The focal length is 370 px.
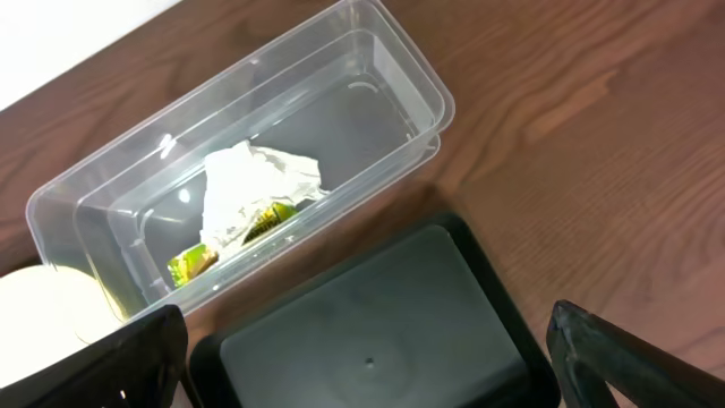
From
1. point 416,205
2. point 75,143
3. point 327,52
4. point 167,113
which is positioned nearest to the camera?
point 167,113

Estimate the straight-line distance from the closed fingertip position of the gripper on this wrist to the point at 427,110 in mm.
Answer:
235

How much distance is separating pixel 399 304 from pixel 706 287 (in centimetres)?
27.9

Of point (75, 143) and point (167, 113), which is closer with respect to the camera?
point (167, 113)

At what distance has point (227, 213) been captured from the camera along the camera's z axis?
0.34 m

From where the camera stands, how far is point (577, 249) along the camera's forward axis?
1.133 ft

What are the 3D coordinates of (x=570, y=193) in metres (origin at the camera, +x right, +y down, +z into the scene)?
(0.205, -0.009, 0.354)

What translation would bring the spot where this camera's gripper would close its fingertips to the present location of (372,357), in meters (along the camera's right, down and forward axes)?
(0.012, 0.108, 0.244)

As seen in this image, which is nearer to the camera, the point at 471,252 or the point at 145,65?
the point at 471,252

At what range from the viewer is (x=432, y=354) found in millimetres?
336

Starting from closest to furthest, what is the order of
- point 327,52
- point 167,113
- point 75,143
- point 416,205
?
1. point 167,113
2. point 327,52
3. point 416,205
4. point 75,143

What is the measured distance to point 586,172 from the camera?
0.36 metres

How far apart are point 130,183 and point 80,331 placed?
0.443 feet

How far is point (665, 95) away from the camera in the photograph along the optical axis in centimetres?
36.4

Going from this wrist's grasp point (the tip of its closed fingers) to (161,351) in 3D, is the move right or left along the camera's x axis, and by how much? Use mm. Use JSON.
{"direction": "left", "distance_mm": 48}

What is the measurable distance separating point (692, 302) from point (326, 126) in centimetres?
37.9

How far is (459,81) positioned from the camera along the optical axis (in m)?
0.38

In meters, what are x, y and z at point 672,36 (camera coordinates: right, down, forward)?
(0.321, -0.170, 0.373)

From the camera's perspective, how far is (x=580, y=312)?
0.259ft

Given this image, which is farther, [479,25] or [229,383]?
[479,25]

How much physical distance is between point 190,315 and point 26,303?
159 mm

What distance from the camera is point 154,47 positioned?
1.351 feet

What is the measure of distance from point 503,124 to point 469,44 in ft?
0.31

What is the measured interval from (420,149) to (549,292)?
184 mm

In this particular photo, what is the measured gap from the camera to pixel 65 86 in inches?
16.18

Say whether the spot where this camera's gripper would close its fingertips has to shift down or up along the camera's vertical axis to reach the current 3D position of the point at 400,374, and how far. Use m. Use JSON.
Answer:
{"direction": "down", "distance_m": 0.122}

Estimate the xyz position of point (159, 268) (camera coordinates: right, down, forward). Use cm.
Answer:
(-20.0, 6.5, 36.5)
